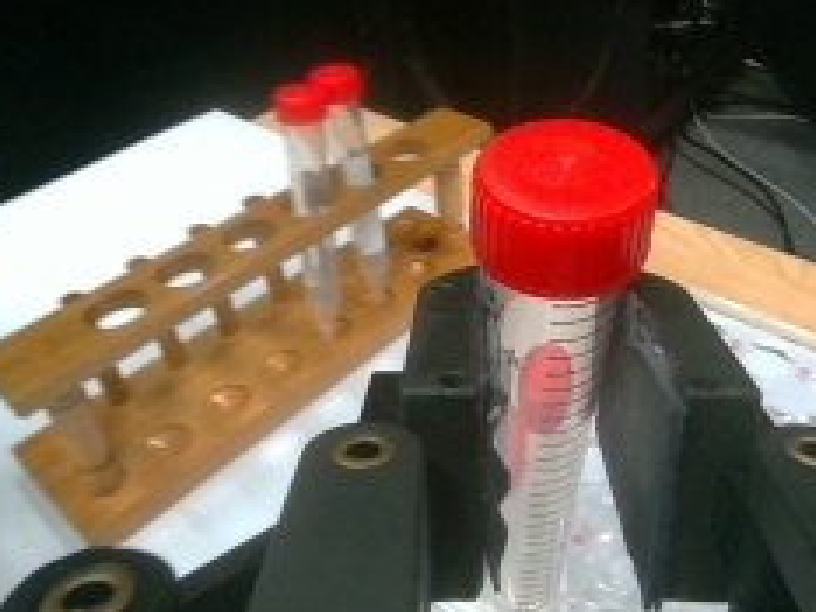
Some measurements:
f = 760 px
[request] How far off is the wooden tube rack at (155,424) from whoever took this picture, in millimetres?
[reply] 322 millimetres
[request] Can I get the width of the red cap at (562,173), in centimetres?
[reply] 1.6 centimetres
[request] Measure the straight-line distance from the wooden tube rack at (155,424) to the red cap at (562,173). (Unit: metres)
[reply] 0.296 metres
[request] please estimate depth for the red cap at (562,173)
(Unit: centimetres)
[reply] 7.1 centimetres
